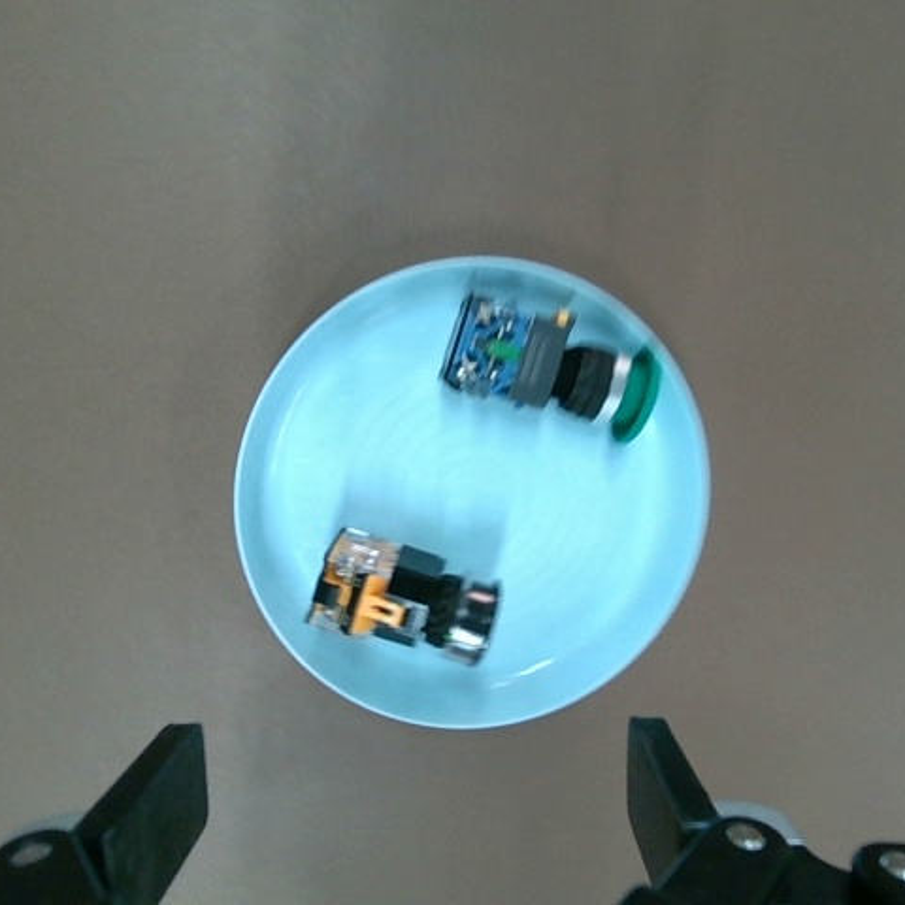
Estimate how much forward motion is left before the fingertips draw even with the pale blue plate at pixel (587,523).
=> Approx. 0.144 m.
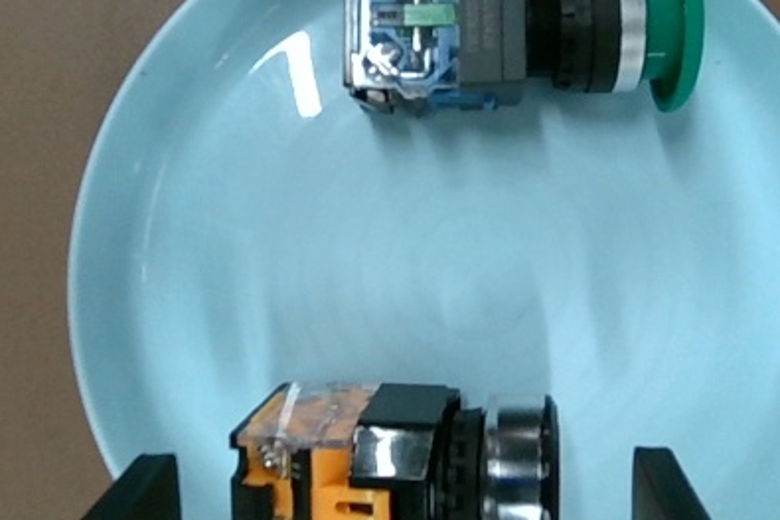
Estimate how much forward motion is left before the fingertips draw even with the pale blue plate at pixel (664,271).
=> Approx. 0.032 m.
